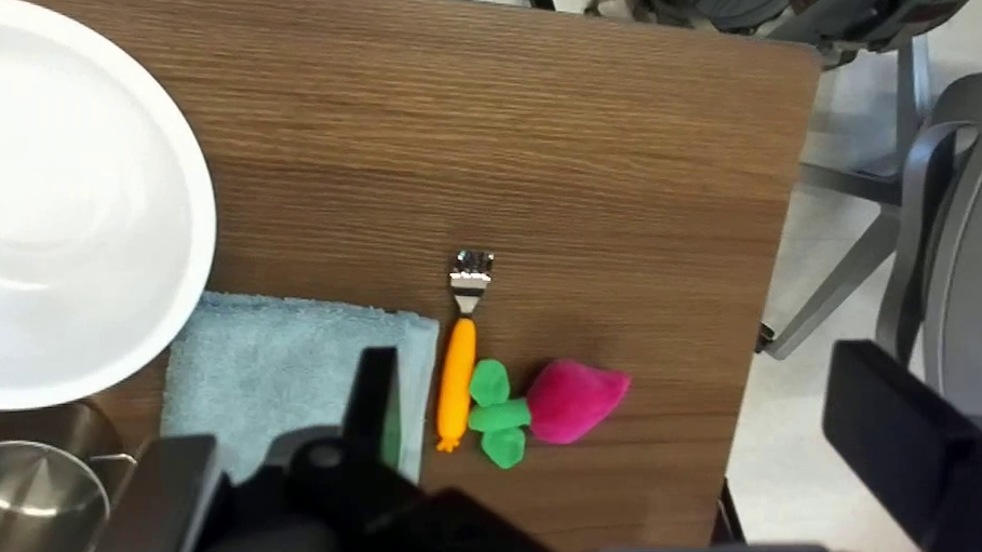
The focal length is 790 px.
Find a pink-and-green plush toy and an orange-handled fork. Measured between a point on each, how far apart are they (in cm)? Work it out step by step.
Pink-and-green plush toy: pixel (572, 402), depth ≈ 52.8 cm
Orange-handled fork: pixel (458, 367), depth ≈ 53.2 cm
Offset in the image plane ≈ 7.9 cm
Depth offset = 53.2 - 52.8 = 0.4 cm
Straight-line distance = √(offset in the image plane² + depth offset²) = √(7.9² + 0.4²) = 7.9 cm
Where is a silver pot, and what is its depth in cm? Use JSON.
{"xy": [16, 511], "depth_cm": 49.5}
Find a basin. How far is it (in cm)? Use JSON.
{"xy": [38, 183], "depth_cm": 43.9}
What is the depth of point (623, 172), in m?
0.529
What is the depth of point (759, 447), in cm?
153.3
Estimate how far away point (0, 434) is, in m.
0.456
